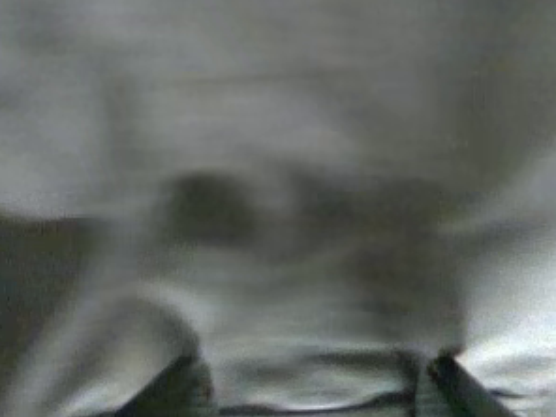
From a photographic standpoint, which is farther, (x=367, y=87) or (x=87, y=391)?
(x=87, y=391)

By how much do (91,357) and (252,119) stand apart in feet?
0.175

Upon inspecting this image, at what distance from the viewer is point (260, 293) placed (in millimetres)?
103

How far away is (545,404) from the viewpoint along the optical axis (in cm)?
11.4

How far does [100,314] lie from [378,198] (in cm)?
5.1

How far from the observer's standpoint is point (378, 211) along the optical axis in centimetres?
9.5

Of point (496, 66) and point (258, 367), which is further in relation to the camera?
point (258, 367)

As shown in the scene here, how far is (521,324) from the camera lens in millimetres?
105

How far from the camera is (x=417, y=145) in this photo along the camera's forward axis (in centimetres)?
8.9

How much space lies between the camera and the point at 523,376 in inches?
4.35

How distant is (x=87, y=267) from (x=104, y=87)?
0.031 m

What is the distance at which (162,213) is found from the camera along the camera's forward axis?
0.098 m

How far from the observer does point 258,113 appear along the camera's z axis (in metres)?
0.089

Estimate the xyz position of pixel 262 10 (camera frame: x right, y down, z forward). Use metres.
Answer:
(-0.002, -0.026, 0.080)

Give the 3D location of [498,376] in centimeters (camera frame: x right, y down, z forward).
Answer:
(4.0, 3.0, 11.1)

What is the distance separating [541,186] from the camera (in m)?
0.092

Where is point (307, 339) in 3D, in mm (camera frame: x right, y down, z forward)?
(5, 22, 107)

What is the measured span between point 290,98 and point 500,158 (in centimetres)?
3.3

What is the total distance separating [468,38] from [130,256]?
0.062 meters

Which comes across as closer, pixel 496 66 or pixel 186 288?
pixel 496 66

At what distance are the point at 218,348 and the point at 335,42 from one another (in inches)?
2.26
